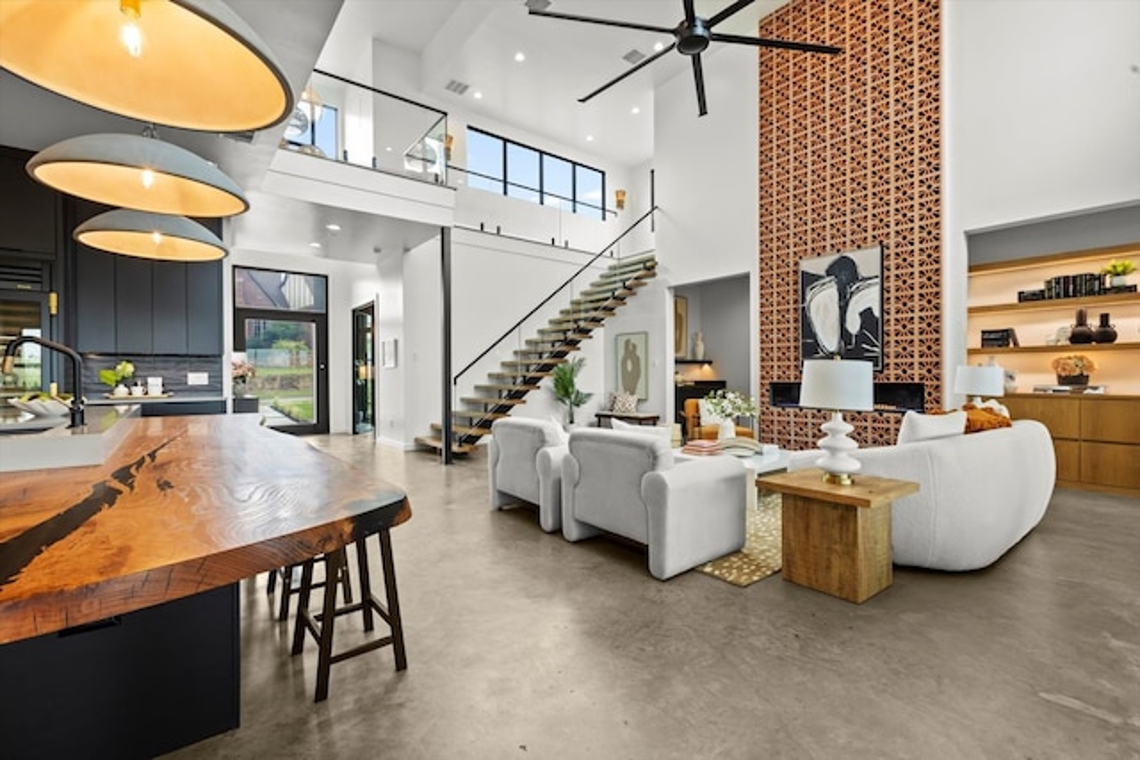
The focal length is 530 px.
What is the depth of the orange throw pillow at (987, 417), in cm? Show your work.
Edges: (964, 425), (1011, 420)
Real span: about 31.9 cm
Apparent span = sqrt((1011 - 964)^2 + (425 - 420)^2) = 47 px
Distance from the camera = focal length * real span / apparent span = 530 * 31.9 / 47 = 359.7 cm
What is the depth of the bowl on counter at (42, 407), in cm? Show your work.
Edges: (12, 405), (68, 406)
Real span: about 22.6 cm
Apparent span = sqrt((68 - 12)^2 + (406 - 405)^2) = 56 px
Distance from the camera = focal length * real span / apparent span = 530 * 22.6 / 56 = 213.9 cm
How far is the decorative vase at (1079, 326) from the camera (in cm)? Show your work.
Edges: (1083, 308), (1080, 344)
Real span: about 36.5 cm
Apparent span = sqrt((1083 - 1080)^2 + (344 - 308)^2) = 36 px
Distance from the camera = focal length * real span / apparent span = 530 * 36.5 / 36 = 537.4 cm
